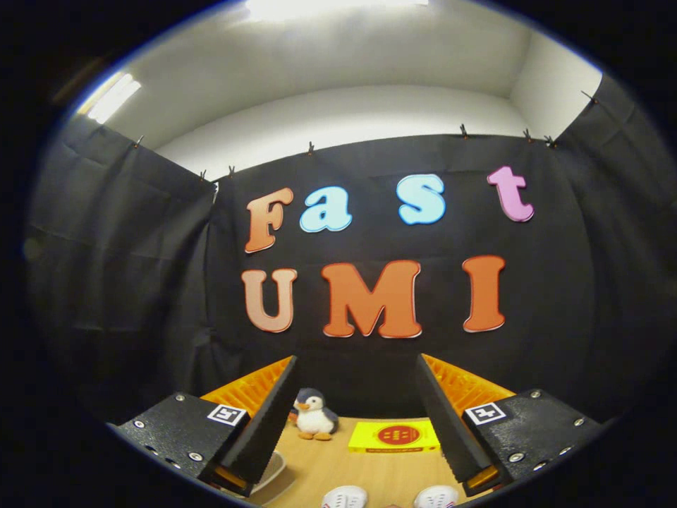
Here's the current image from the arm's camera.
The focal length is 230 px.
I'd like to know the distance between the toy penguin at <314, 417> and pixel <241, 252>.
92.9 centimetres
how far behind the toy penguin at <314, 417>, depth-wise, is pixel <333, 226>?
42.6 centimetres
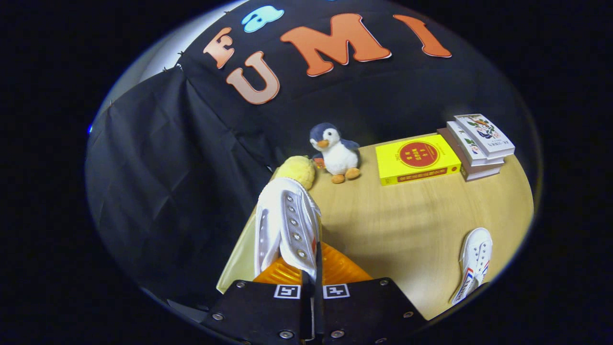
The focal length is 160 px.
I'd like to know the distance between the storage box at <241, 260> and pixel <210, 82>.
108.7 centimetres
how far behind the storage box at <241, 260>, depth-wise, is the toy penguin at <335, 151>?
20.6 centimetres
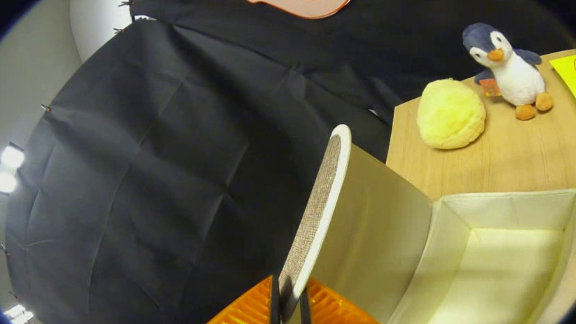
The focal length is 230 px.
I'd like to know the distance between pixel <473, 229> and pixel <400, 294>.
19.5 centimetres
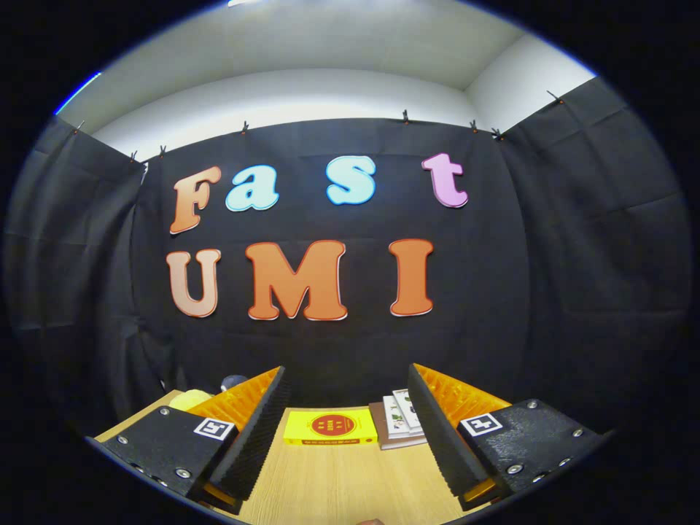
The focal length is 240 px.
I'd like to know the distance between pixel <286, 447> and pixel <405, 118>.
145.1 centimetres
